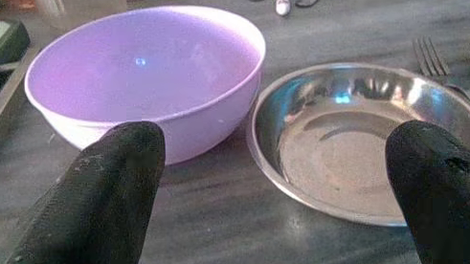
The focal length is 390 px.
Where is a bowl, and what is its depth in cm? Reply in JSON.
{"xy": [179, 68], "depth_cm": 28.0}
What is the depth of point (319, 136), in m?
0.247
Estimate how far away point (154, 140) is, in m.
0.095
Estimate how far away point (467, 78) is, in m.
0.302
